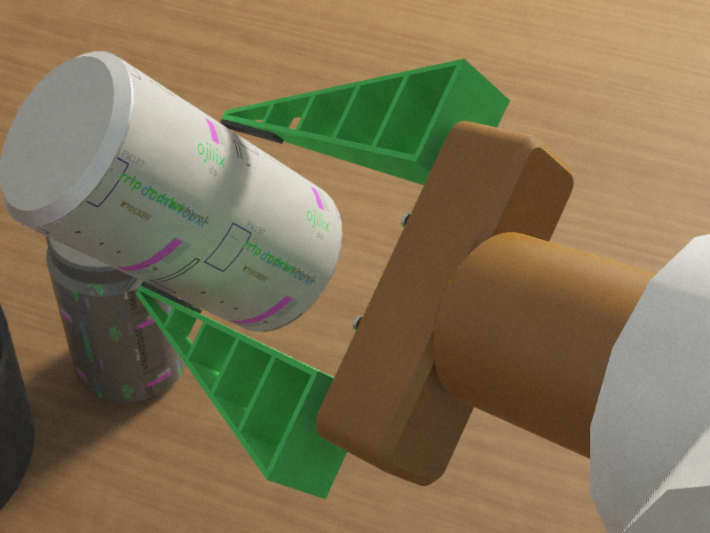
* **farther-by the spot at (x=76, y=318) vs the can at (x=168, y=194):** 31.4cm
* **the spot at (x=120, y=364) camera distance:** 72.2cm
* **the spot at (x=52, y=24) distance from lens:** 105.8cm
